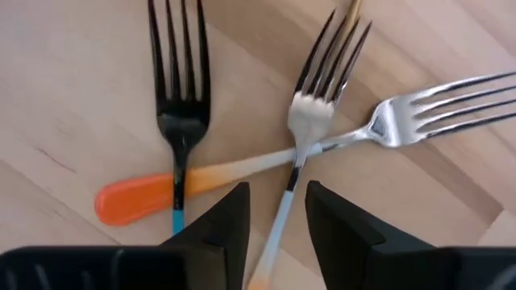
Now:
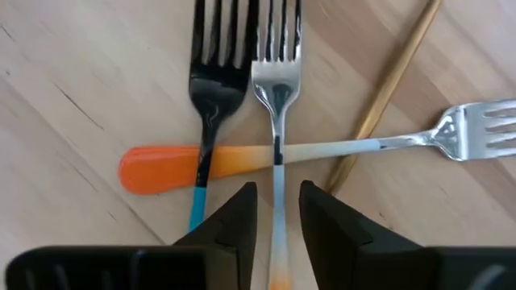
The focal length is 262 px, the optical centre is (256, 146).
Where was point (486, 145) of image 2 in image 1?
[415, 130]
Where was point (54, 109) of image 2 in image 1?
[26, 162]
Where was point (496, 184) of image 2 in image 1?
[429, 162]
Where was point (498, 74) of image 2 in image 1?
[416, 68]
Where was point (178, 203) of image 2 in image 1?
[155, 226]
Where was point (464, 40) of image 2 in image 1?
[383, 43]
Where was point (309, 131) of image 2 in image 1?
[261, 144]
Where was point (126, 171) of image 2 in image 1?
[103, 206]
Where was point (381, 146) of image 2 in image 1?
[325, 147]
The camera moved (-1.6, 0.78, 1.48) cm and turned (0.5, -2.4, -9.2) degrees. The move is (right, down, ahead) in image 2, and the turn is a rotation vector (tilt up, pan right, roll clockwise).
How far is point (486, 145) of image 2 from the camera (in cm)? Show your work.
Match in image 1: (415, 130)
Lens distortion: small
Without the rotation = (415, 130) rotated by (-0.5, 2.4, 9.2) degrees = (431, 159)
Parallax in x = 431 - 486 = -55 px
Pixels from centre = 431 - 256 = 175 px
Depth = (focal length * move right - pixels from centre * move ahead) / parallax = (262 * (-1.6) - 175 * 1.48) / (-55) = (-419.2 - 259) / (-55) = -678.2 / (-55) = 12.3 cm
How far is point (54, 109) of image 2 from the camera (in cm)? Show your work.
Match in image 1: (26, 162)
Lens distortion: small
Without the rotation = (26, 162) rotated by (-0.5, 2.4, 9.2) degrees = (45, 129)
Parallax in y = 129 - 109 = 20 px
Pixels from centre = 129 - 146 = -17 px
Depth = (focal length * move down - pixels from centre * move ahead) / parallax = (262 * 0.78 - (-17) * 1.48) / 20 = (204.36 - (-25.16)) / 20 = 229.52 / 20 = 11.5 cm
